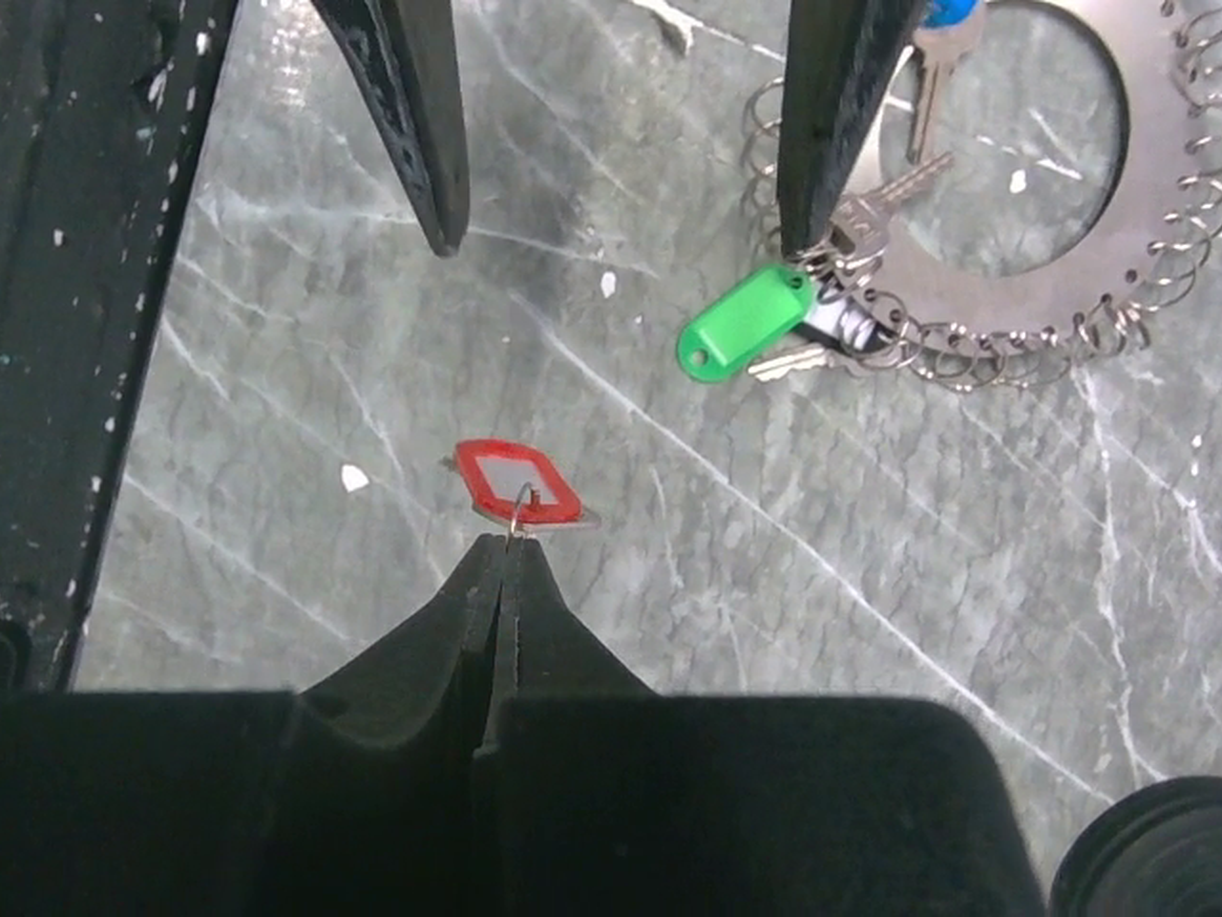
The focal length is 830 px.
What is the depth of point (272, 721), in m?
0.033
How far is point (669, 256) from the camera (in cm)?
27.2
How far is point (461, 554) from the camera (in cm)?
28.9
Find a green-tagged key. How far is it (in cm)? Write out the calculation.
Pixel: (760, 310)
Edge pixels: (684, 370), (804, 275)
Span in pixels = √((804 - 684)² + (370 - 275)²) = 153 px
True span ≈ 4.9 cm
Distance = focal length · true span / span in pixels = 830 · 4.9 / 153 = 26.6 cm
